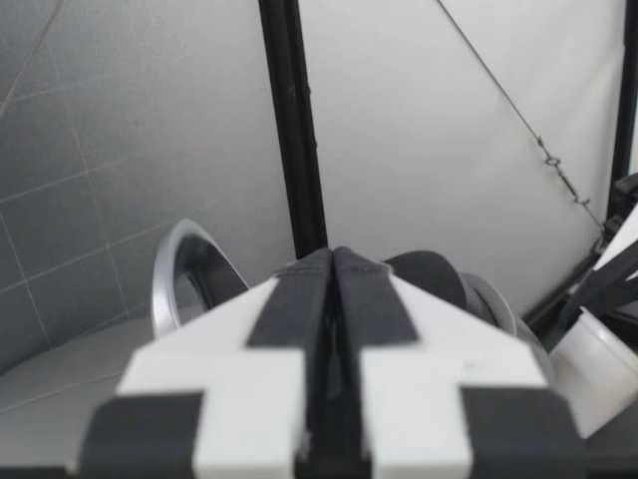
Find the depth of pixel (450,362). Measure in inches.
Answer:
Estimated at 2.6 in.
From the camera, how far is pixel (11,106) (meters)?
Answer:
Approximately 0.330 m.
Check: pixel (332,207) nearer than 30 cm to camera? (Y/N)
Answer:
N
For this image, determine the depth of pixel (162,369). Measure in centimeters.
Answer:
Depth: 6.5 cm.
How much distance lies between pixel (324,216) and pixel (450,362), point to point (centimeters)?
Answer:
45.7 cm
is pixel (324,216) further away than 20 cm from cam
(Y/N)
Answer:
Y
